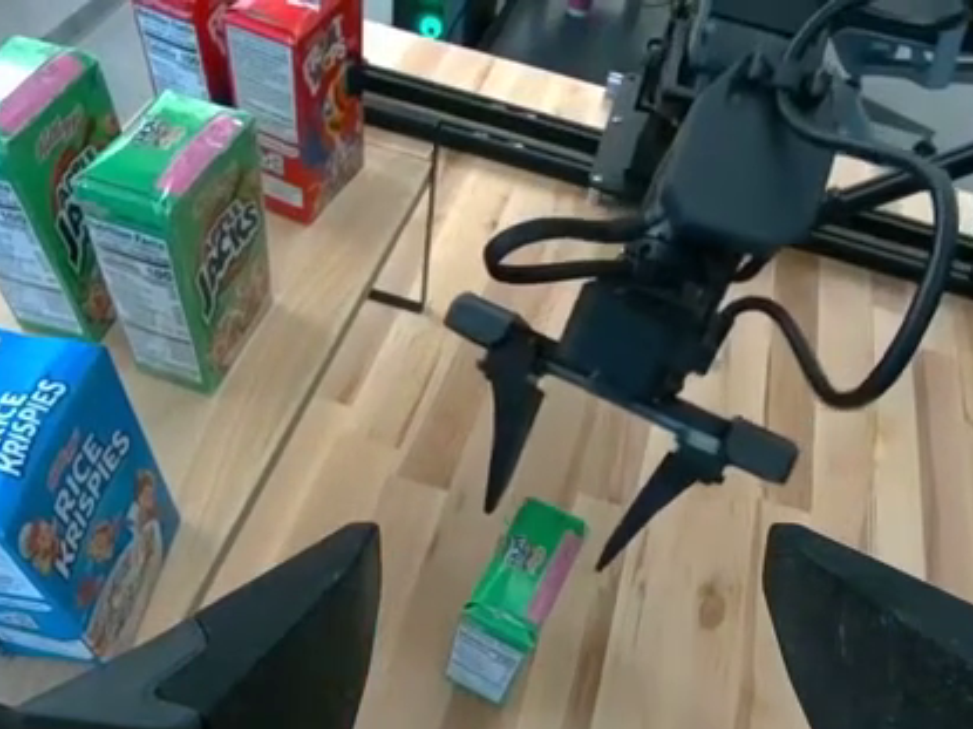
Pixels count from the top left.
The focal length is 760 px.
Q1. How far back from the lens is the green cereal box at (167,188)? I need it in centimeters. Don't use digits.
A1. twenty-nine centimetres

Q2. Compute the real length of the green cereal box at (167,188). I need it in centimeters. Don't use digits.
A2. thirteen centimetres

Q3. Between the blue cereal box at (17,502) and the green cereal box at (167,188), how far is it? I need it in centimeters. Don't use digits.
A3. fourteen centimetres

